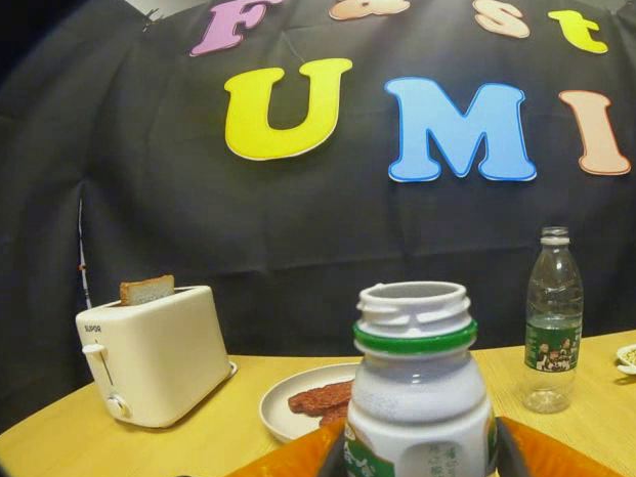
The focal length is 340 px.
Q: What is the true 3D distance from the point at 432,58 to the toaster at 155,355? (in inches)
A: 33.0 inches
Q: Let me know the depth of the plate at 283,401. (in inches)
A: 12.3 inches
Q: Is the point at 277,180 more remote from the camera than the toaster at 155,355? True or false?
A: True
Q: Of the two, the point at 611,206 and the point at 432,58, which one is farther back?
A: The point at 432,58
Q: Could you estimate how far the point at 389,125 is from the camera? (in inches)
A: 25.9 inches
Q: Give the depth of the point at 223,287 relative to the camera. (in inches)
A: 26.4 inches
